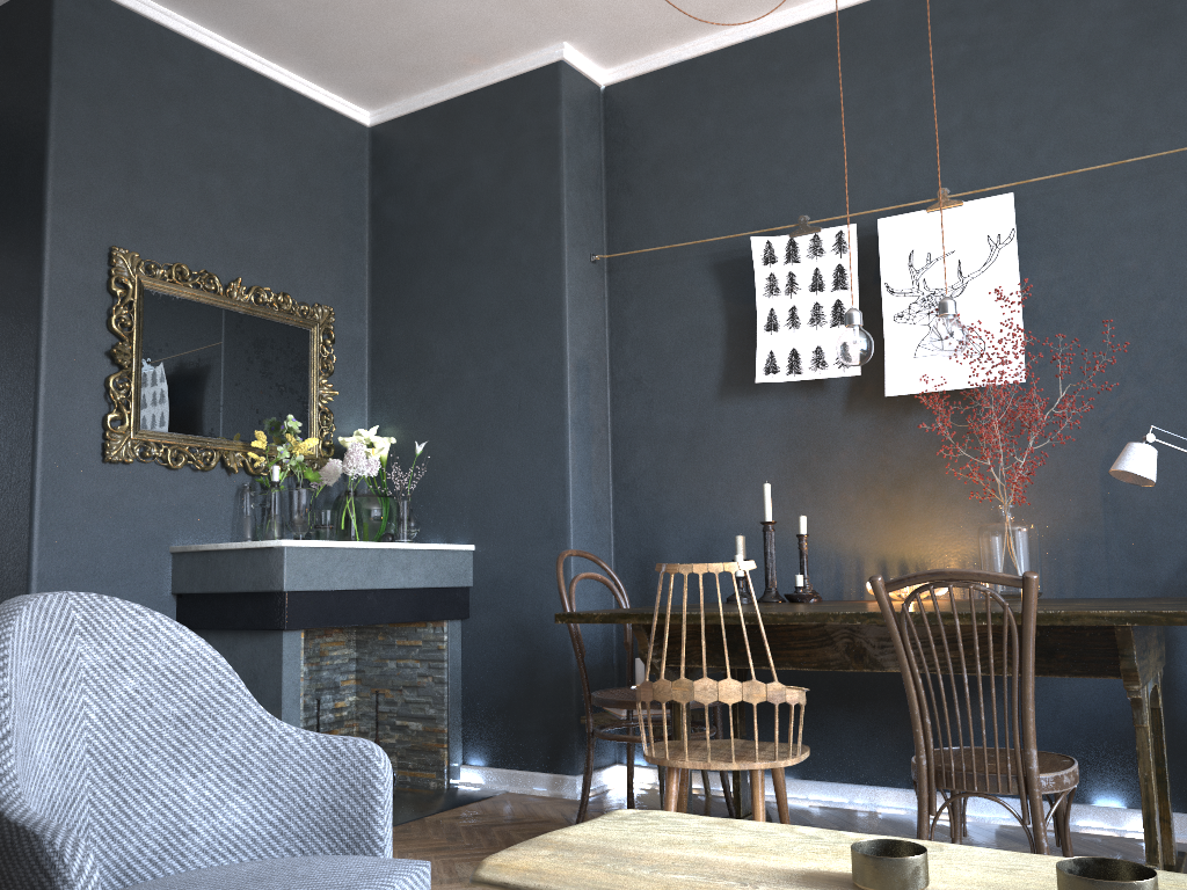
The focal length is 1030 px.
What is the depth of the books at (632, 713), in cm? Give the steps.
Endpoints: (604, 711), (667, 714)
True span ≈ 23.4 cm
Span in the image = √((667 − 604)² + (714 − 711)²) = 63 px
Distance from the camera = focal length × true span ÷ span in the image = 1030 × 23.4 ÷ 63 = 382.6 cm
